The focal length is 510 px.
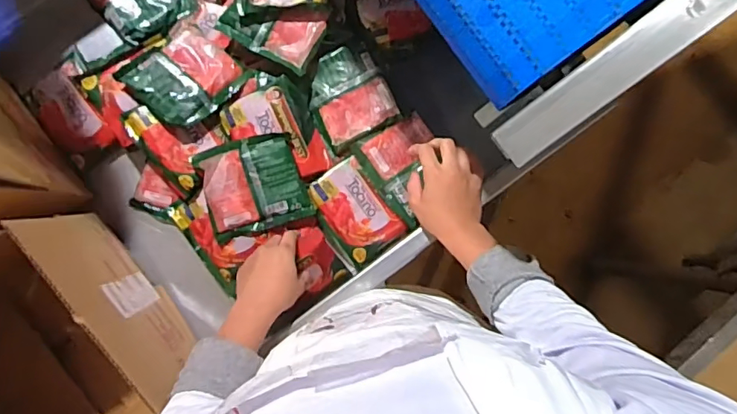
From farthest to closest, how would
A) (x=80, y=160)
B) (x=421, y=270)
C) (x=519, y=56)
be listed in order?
(x=421, y=270) > (x=80, y=160) > (x=519, y=56)

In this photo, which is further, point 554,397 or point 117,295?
point 117,295

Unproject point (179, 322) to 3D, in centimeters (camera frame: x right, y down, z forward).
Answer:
(-26.9, 16.4, 72.6)

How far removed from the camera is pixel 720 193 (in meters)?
1.502

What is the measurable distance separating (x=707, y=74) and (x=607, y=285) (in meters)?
0.732

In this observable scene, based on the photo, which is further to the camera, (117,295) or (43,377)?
(43,377)

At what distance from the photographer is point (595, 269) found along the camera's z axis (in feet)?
5.348

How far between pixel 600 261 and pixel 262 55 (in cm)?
131.2

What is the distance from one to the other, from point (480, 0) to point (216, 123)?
43.9 centimetres

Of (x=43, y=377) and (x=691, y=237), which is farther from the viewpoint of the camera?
(x=691, y=237)

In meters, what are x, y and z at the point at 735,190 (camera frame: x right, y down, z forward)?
(1.084, -0.050, 1.507)

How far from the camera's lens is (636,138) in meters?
1.561

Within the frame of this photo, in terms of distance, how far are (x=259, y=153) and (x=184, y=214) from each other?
0.153 m

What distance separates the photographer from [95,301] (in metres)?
0.564

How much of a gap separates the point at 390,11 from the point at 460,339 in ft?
1.981

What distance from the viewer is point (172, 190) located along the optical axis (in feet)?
2.523

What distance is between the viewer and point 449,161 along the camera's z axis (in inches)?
24.94

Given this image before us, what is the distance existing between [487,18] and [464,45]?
3.7 centimetres

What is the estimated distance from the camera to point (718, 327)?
73.3cm

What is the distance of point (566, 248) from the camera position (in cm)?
160.7

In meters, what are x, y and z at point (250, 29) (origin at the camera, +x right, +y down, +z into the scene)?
(-0.174, -0.261, 0.750)

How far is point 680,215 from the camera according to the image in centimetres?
152.6

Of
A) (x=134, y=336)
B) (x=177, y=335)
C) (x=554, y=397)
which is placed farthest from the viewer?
(x=177, y=335)
